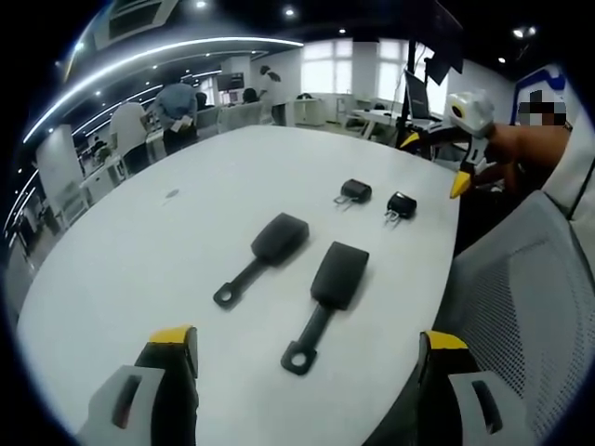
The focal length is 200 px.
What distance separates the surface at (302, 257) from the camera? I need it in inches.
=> Approx. 10 inches.
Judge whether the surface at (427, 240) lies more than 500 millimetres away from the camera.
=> No.
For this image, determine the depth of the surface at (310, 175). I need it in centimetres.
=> Approx. 44 centimetres.
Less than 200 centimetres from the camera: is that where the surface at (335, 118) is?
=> No.
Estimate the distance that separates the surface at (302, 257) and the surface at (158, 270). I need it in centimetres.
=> Approx. 22 centimetres.
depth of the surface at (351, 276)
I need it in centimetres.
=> Approx. 21 centimetres.
